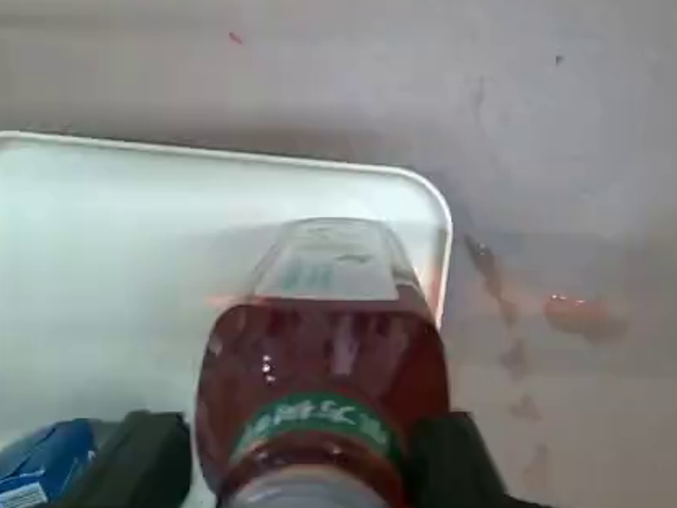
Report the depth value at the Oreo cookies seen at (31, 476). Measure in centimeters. The Oreo cookies seen at (31, 476) sits about 31.1 cm away.
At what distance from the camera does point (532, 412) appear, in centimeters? Approximately 36.6 cm.
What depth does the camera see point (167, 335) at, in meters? Close to 0.358 m.
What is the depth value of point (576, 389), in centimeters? That's 36.3 cm.
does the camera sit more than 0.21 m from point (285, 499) No.
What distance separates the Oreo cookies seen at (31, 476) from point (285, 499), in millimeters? I get 252 mm.
